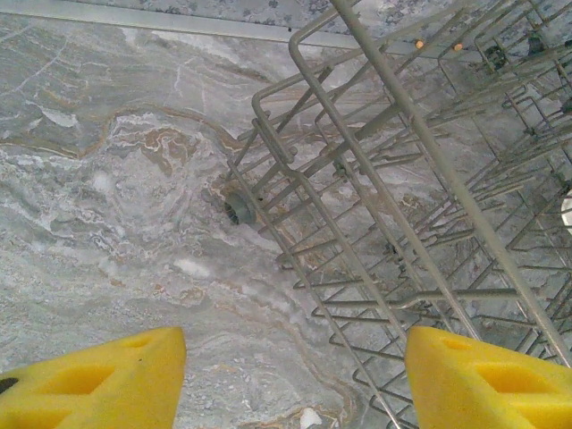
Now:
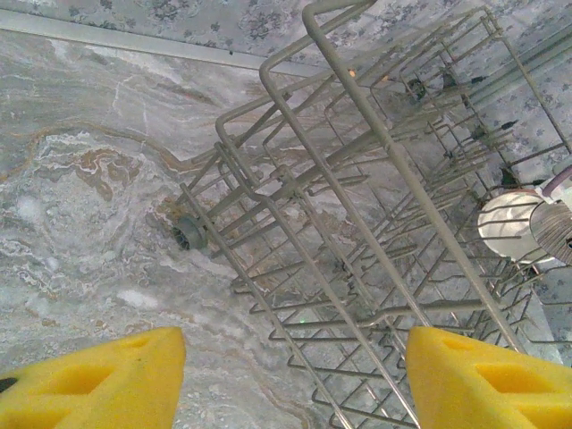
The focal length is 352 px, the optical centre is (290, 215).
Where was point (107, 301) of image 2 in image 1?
[165, 268]
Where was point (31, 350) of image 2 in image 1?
[103, 305]
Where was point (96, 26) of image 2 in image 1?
[163, 12]
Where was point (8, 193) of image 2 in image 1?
[86, 168]
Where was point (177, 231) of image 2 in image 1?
[228, 206]
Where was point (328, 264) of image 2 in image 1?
[381, 246]
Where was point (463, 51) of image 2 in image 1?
[557, 9]
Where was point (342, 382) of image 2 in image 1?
[389, 365]
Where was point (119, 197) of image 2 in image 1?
[178, 173]
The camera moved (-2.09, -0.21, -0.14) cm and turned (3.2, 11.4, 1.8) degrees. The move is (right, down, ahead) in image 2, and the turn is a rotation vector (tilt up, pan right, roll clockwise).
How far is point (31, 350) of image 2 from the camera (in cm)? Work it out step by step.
In image 1: (103, 305)
Lens distortion: small
Without the rotation = (103, 305) rotated by (-3.2, -11.4, -1.8) degrees = (0, 349)
Shift in x = 0 - 31 = -31 px
Pixels from centre = 0 - 290 = -290 px
Depth = (focal length * move right - pixels from centre * move ahead) / shift = (352 * (-2.09) - (-290) * (-0.14)) / (-31) = (-735.68 - 40.6) / (-31) = -776.28 / (-31) = 25.0 cm
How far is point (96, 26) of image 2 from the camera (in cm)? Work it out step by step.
In image 1: (163, 12)
Lens distortion: small
Without the rotation = (163, 12) rotated by (-3.2, -11.4, -1.8) degrees = (75, 24)
Shift in x = 75 - 96 = -21 px
Pixels from centre = 75 - 290 = -215 px
Depth = (focal length * move right - pixels from centre * move ahead) / shift = (352 * (-2.09) - (-215) * (-0.14)) / (-21) = (-735.68 - 30.1) / (-21) = -765.78 / (-21) = 36.5 cm
